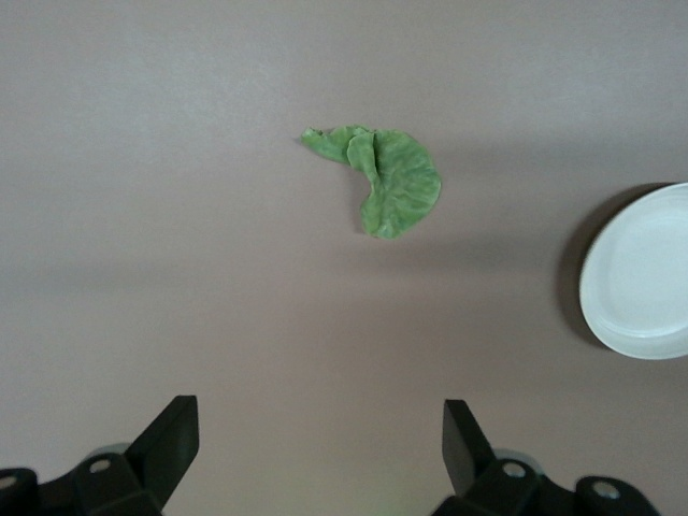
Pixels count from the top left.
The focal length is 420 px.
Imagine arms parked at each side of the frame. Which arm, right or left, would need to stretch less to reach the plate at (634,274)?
right

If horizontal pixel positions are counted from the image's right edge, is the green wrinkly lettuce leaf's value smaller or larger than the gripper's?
smaller

